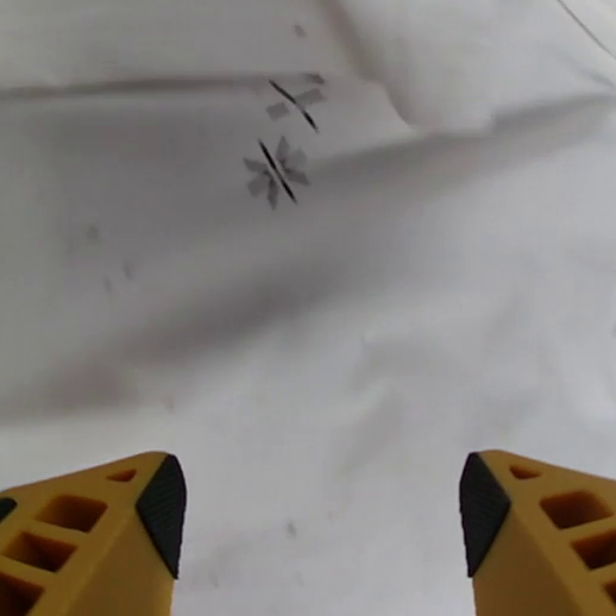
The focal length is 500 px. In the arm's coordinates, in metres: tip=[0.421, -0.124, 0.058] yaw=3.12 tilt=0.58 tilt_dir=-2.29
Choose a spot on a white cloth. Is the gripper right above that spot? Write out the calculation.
White cloth: at (509, 261)
Going straight down, the gripper lands at: (247, 414)
Gap right in the image ≈ 0.094 m
Gap up in the image ≈ 0.040 m
Image right, in the arm's axes = (cos(yaw), sin(yaw)) = (cos(3.12), sin(3.12)) = (-1.000, 0.022)
Image up, in the arm's axes = (-sin(yaw), cos(yaw)) = (-0.022, -1.000)
Move = gap right × image right + gap up × image up = 0.094 × (-1.000, 0.022) + 0.040 × (-0.022, -1.000) = (-0.095, -0.038) m
Goal = tip + move = (0.421, -0.124) + (-0.095, -0.038) = (0.326, -0.162) m
Length of the move = √((-0.095)² + (-0.038)²) = 0.102 m
Lined up (within 0.02 m)? 0.102 ≥ 0.02, so no
